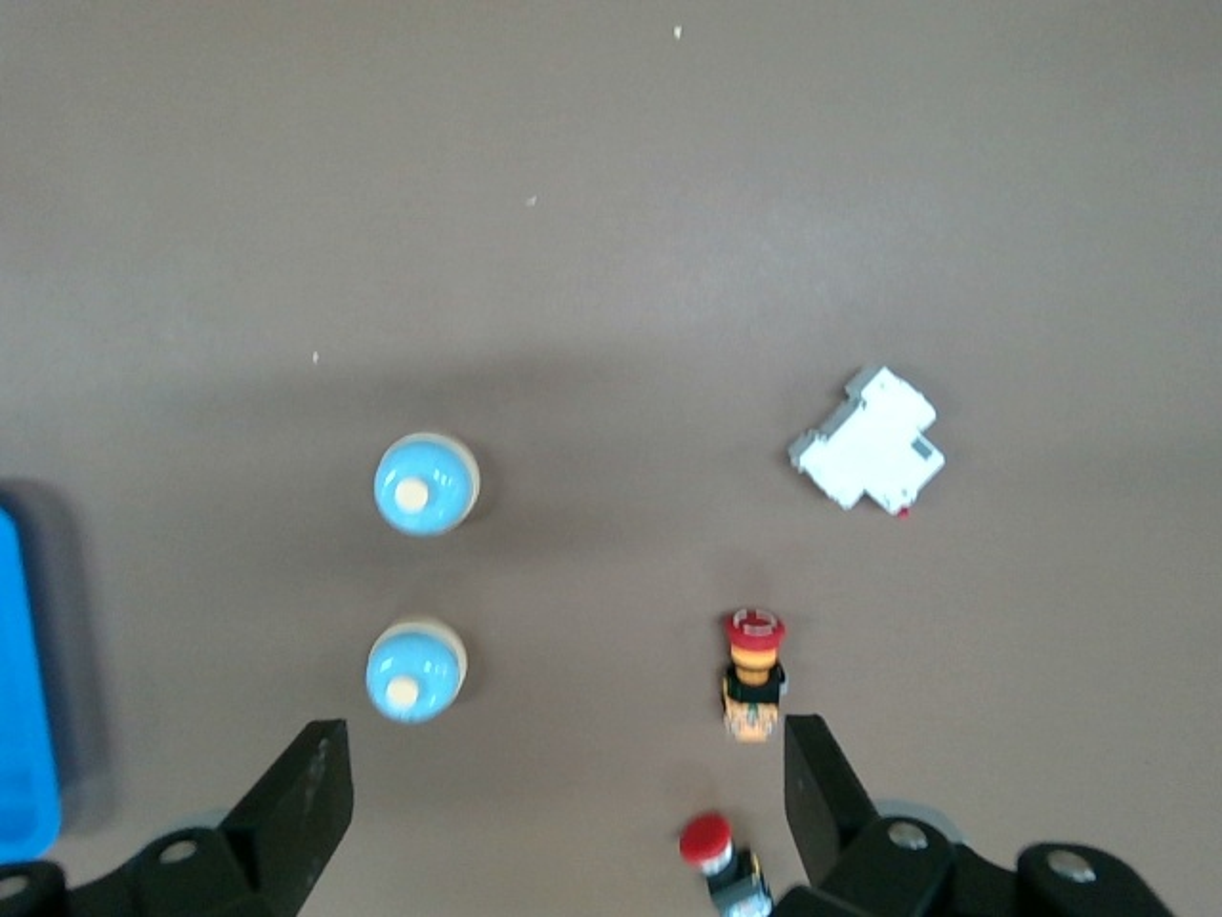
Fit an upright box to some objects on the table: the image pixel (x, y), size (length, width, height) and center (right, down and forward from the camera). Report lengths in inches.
1. small toy figure: [426, 484]; [2.3, 2.3, 1.8]; [-4.3, 0.5, 17.9] in
2. blue and white knob: [417, 669]; [2.2, 2.2, 1.7]; [-4.8, 5.3, 18.8] in

